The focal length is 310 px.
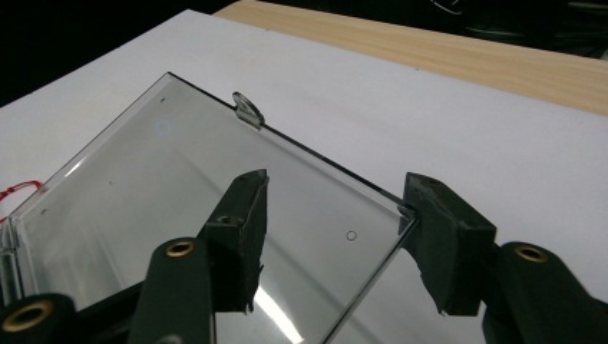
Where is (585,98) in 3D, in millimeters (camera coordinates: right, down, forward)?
(205, -54, 225)

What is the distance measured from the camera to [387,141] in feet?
0.690

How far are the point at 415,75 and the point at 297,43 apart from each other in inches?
5.48

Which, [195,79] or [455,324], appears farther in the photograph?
[195,79]

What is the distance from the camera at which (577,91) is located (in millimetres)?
231

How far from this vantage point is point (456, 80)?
237 millimetres

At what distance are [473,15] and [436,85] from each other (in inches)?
58.38

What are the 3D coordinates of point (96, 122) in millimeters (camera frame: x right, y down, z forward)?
(-212, -51, 317)

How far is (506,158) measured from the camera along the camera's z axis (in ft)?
0.590

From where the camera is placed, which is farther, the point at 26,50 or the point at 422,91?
the point at 26,50

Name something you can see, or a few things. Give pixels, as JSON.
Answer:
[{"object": "glossy lid", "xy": [194, 215]}]

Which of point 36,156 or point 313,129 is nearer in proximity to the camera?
point 313,129

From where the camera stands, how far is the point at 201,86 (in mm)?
317

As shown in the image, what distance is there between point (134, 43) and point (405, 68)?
39.3 centimetres

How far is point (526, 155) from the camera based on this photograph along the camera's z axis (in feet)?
0.584

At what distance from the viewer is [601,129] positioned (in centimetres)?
17.8

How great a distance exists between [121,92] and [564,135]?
40.4 centimetres

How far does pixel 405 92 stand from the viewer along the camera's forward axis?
240 mm
